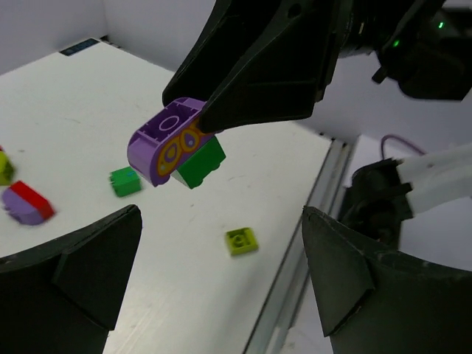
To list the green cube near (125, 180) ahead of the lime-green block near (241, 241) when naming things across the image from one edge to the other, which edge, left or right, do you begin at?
Left.

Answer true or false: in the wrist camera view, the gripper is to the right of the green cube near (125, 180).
True.

